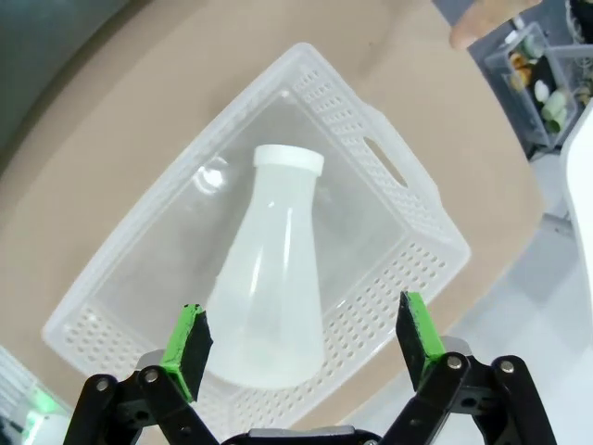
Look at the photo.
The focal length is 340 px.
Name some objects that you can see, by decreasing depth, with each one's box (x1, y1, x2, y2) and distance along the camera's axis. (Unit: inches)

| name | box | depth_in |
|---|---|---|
| clear plastic bin | [485, 22, 578, 148] | 45.9 |
| white plastic basket | [43, 44, 470, 439] | 12.3 |
| white plastic bottle | [207, 145, 324, 389] | 9.2 |

